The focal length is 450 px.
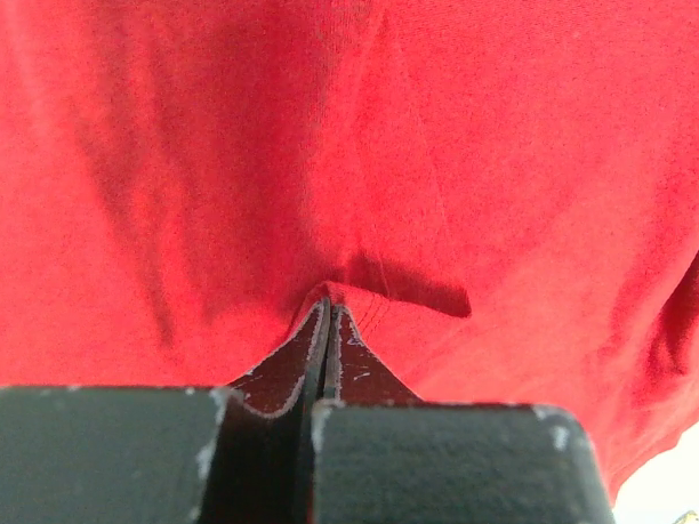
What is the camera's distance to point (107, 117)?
0.11 m

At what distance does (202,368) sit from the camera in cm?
15.8

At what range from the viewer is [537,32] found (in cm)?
15.6

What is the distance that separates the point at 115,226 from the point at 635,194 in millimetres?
226

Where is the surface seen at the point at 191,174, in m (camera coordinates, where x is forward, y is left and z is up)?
(0.130, 0.046, 0.026)

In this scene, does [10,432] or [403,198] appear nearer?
[10,432]

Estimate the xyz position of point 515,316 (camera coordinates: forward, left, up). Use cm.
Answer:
(21.2, -7.9, -2.6)

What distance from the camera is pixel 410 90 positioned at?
0.15 meters

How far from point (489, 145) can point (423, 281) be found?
5.8cm

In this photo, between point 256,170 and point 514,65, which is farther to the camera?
point 514,65

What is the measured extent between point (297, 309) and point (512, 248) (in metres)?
0.10

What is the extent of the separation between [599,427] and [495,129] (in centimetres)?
24.0

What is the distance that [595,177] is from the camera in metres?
0.20

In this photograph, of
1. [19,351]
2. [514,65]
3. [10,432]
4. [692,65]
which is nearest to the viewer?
[10,432]

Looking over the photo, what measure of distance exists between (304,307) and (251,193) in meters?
0.04

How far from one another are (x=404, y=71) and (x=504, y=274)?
100mm

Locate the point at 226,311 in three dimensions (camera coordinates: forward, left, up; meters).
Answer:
(0.152, 0.042, -0.017)

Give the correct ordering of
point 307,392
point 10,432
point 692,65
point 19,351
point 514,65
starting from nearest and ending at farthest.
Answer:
point 10,432, point 307,392, point 19,351, point 514,65, point 692,65

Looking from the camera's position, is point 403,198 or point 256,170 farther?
point 403,198

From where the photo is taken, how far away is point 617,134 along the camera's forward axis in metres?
0.20

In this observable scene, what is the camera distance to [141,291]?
0.447 ft

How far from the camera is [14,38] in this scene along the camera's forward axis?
98 millimetres

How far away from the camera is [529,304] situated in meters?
0.21
